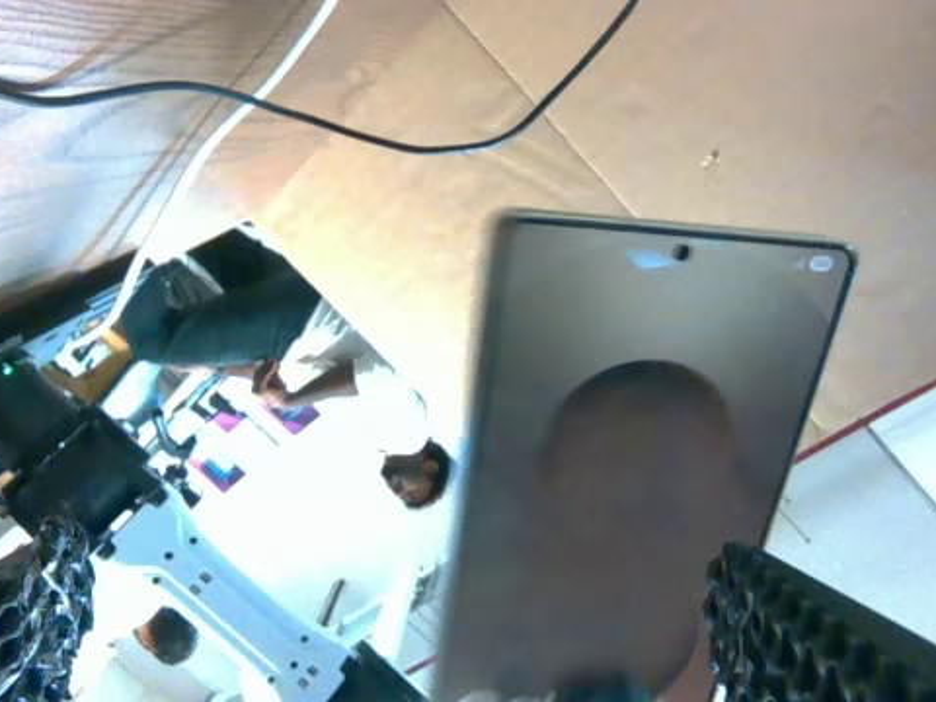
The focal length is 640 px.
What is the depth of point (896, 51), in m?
0.684
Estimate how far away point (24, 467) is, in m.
0.440
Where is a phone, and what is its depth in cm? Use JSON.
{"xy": [662, 324], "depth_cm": 12.3}
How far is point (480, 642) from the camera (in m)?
0.149
